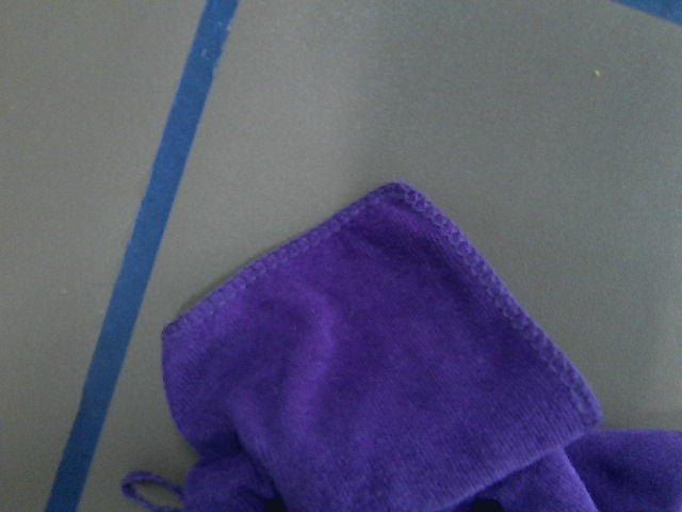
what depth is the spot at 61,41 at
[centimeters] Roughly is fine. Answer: 16 centimeters from the camera.
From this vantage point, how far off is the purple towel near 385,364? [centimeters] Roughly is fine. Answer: That's 15 centimeters.
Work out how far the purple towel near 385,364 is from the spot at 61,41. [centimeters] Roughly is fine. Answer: approx 15 centimeters
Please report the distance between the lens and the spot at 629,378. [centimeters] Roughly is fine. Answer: The spot at 629,378 sits about 17 centimeters away.
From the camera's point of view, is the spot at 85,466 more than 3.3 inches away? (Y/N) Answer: Y
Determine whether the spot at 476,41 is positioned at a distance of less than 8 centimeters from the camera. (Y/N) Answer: N
